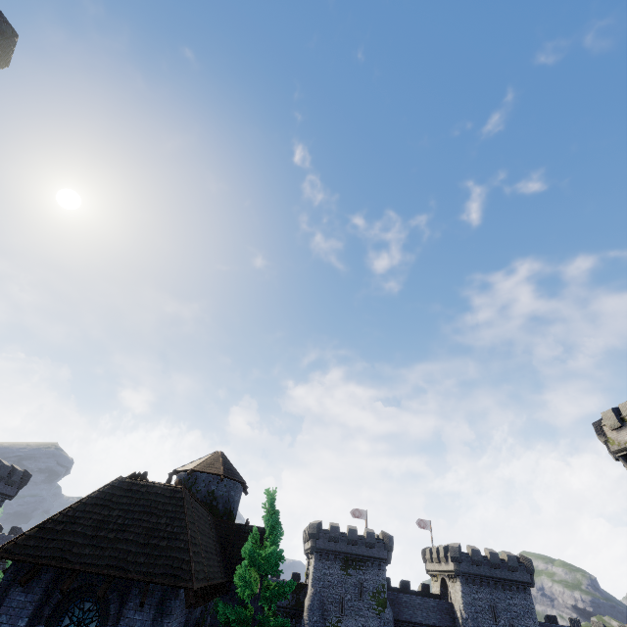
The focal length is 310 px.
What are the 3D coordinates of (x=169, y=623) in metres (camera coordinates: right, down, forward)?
(-4.85, 10.48, 10.59)

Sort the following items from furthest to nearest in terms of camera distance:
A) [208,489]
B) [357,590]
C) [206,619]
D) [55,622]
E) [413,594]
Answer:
[413,594]
[357,590]
[208,489]
[206,619]
[55,622]

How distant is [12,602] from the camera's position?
10273 mm

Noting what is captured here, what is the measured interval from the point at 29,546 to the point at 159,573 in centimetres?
476

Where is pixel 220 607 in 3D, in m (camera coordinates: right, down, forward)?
(-3.67, 11.66, 12.41)

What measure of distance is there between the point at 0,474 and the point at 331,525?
1668 inches

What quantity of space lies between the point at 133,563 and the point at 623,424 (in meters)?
42.4

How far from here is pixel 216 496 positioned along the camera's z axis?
23594 mm

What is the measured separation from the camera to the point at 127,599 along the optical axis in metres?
10.9

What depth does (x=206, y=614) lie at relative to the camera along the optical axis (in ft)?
53.3

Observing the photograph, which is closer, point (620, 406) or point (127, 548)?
point (127, 548)

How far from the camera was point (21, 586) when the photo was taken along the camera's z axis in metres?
10.3

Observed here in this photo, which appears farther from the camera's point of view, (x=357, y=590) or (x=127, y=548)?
(x=357, y=590)

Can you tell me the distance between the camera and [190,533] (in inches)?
509

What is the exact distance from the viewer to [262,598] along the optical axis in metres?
13.9

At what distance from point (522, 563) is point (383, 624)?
846 inches

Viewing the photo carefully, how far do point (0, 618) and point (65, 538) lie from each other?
2.29m

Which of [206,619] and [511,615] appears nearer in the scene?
[206,619]

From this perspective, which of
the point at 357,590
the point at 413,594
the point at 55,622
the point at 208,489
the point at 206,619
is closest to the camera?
the point at 55,622

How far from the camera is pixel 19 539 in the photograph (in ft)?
37.1

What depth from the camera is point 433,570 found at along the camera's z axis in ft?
158

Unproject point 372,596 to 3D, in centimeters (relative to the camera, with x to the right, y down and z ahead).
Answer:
(759, 3620, 4016)

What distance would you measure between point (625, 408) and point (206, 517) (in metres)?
39.2
